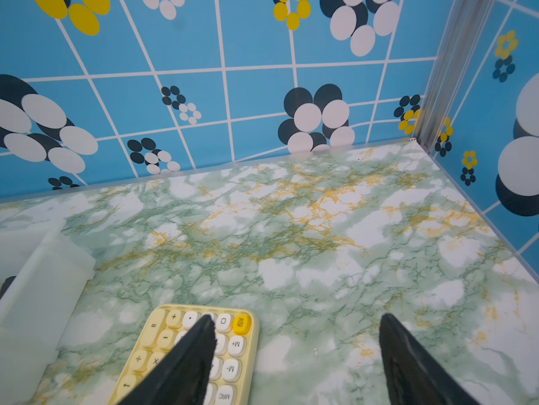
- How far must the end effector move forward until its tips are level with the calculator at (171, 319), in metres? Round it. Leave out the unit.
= 0.10
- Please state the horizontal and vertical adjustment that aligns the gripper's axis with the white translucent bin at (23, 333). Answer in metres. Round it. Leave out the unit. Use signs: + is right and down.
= -0.26, 0.12
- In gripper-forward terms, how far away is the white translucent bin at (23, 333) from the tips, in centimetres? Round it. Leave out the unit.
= 8
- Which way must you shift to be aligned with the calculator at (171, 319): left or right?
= left
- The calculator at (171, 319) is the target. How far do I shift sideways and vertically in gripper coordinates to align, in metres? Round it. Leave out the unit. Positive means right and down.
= -0.12, 0.13
